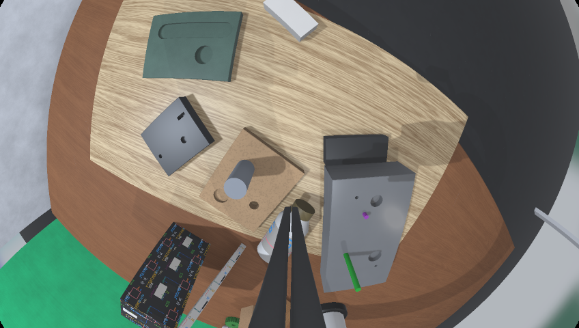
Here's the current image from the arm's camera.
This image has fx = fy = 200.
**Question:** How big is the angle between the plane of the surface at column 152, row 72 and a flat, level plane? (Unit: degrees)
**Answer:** ~0°

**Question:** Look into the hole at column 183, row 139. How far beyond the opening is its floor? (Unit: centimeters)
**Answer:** ~0.5 cm

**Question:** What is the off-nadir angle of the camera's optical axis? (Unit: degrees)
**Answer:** ~19°

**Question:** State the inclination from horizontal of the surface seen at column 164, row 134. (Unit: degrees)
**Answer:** ~0°

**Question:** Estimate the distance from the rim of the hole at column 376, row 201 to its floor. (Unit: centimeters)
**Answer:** ~0.9 cm

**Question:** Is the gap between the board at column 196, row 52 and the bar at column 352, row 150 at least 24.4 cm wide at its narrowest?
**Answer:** No

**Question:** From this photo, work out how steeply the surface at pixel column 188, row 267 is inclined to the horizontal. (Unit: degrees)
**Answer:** ~90°

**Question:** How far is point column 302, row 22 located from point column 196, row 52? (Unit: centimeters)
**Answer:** ~13.0 cm

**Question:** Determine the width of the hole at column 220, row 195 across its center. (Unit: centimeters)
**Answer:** ~2.1 cm

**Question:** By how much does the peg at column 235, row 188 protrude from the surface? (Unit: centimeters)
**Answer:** ~5.8 cm

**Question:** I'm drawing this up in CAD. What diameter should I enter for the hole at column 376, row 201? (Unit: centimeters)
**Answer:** ~1.7 cm

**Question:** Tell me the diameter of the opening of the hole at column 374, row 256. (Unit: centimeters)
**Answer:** ~2.1 cm

